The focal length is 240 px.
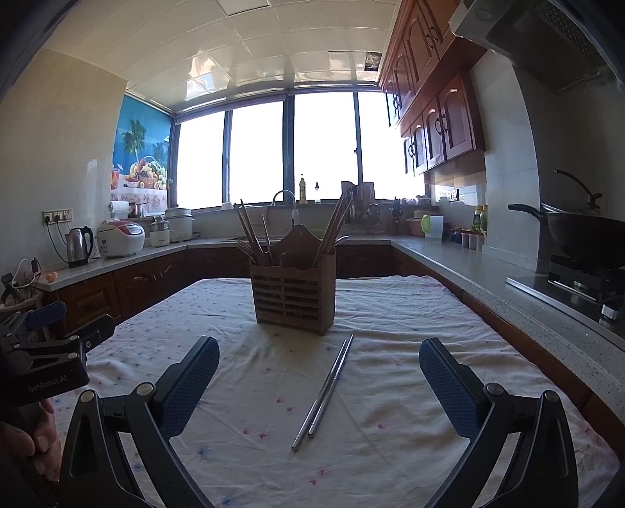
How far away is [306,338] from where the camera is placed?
1.294 ft

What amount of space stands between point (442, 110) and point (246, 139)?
1848mm

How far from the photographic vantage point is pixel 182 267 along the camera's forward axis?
1.524 meters

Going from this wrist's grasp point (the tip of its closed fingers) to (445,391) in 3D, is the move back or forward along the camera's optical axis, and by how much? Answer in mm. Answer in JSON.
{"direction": "back", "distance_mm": 53}

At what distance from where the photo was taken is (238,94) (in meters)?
1.940

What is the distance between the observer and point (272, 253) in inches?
18.87

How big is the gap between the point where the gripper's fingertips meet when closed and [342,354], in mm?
231

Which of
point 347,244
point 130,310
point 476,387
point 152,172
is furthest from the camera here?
point 152,172

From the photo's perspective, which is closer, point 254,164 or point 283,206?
point 283,206

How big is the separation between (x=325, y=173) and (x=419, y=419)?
216.2 cm

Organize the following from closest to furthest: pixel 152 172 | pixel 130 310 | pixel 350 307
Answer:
pixel 350 307
pixel 130 310
pixel 152 172

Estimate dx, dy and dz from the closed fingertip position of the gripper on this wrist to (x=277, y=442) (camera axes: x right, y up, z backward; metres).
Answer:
(-0.039, -0.126, -0.051)

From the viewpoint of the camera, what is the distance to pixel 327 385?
0.268 m

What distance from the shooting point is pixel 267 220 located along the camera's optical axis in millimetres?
2016

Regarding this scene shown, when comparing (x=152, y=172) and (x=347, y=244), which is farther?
(x=152, y=172)

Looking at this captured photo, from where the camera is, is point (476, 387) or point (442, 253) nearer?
point (476, 387)

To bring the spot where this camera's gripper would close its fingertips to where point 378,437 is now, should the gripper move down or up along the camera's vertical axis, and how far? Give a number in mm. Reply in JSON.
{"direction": "down", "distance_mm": 123}

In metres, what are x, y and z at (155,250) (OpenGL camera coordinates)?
(-1.063, 0.117, -1.316)

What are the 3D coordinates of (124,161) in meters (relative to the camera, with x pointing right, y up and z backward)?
(-1.676, 0.926, -1.420)

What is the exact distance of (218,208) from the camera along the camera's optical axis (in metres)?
2.178

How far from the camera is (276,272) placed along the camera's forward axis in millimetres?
415

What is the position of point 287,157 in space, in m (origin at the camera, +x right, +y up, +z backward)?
(-0.285, 1.042, -2.086)

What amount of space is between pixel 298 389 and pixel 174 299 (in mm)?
489

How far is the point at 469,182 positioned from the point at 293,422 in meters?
1.650

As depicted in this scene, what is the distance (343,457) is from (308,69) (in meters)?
2.378

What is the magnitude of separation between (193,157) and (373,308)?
8.349ft

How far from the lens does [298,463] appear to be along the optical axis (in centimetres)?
15.6
